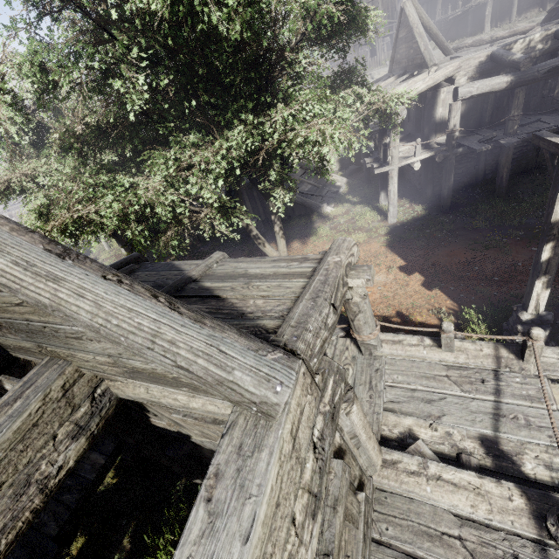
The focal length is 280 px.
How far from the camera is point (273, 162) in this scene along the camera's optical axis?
8109 millimetres

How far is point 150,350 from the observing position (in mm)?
1681

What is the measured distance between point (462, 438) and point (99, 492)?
879cm

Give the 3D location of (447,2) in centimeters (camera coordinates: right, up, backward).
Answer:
(1830, 3018, -3042)

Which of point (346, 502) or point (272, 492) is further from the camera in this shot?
point (346, 502)

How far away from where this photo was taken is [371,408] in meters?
4.62

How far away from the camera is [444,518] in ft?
11.1

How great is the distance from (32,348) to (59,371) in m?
0.61

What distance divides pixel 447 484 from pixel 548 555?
0.98 meters

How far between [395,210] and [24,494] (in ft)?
49.0

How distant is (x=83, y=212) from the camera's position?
23.4 feet

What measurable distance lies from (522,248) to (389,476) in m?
10.0

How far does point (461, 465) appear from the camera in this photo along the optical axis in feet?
12.5

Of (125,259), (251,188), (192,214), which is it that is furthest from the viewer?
(251,188)

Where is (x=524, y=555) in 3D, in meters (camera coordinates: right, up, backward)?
(2.65, -2.98, -3.02)

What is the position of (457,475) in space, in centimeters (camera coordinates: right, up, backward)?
(230, -253, -361)

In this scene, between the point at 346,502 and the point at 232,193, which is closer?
the point at 346,502

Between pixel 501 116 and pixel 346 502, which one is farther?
pixel 501 116

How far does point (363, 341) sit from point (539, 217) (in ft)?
35.8

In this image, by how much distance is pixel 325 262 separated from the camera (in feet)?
10.8

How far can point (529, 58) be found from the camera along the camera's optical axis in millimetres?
10328

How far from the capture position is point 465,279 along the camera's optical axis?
951 centimetres

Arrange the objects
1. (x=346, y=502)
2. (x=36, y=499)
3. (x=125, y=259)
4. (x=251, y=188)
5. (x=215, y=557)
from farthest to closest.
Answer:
(x=251, y=188), (x=125, y=259), (x=36, y=499), (x=346, y=502), (x=215, y=557)
